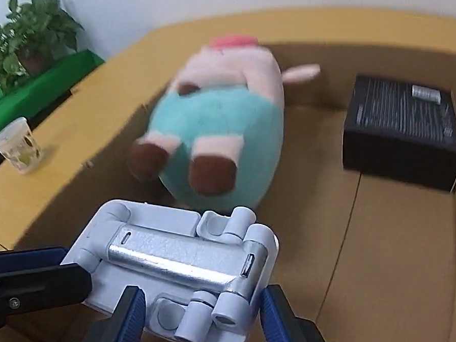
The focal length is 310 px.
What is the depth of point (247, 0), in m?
0.678
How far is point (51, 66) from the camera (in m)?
1.030
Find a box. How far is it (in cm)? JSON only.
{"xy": [403, 129], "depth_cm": 19.3}
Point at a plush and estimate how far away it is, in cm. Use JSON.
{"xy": [214, 138], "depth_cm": 17.7}
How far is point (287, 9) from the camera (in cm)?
64.2
